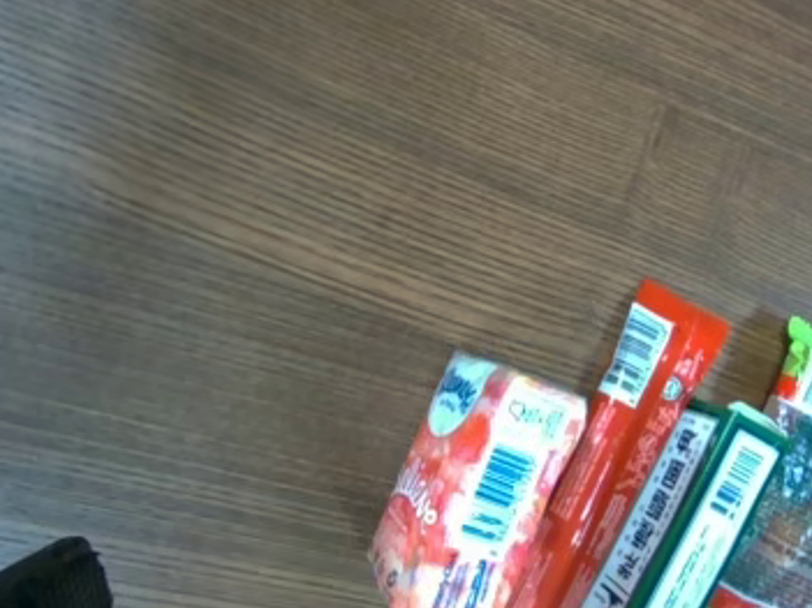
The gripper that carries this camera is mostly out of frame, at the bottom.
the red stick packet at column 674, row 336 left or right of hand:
right
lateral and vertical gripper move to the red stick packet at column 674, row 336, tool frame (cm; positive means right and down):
(6.5, 4.6)
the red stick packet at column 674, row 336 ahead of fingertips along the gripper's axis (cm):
15.4
